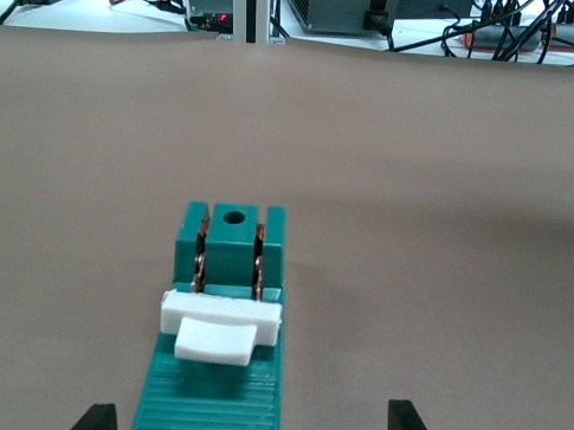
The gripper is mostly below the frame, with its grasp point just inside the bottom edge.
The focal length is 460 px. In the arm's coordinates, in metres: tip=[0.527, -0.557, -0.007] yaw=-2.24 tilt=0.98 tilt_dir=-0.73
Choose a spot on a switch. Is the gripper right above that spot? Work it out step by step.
Switch: pixel (214, 364)
Going straight down, the gripper lands at: (255, 412)
Error right in the image ≈ -0.013 m
Error up in the image ≈ -0.003 m
Image right, in the arm's axes = (cos(yaw), sin(yaw)) = (cos(-2.24), sin(-2.24)) = (-0.620, -0.784)
Image up, in the arm's axes = (-sin(yaw), cos(yaw)) = (0.784, -0.620)
Move = error right × image right + error up × image up = -0.013 × (-0.620, -0.784) + (-0.003) × (0.784, -0.620) = (0.006, 0.012) m
New position = tip + move = (0.527, -0.557) + (0.006, 0.012) = (0.533, -0.545) m
Distance to move = √(0.006² + 0.012²) = 0.013 m
Lined up (within 0.02 m)? 0.013 < 0.02, so yes
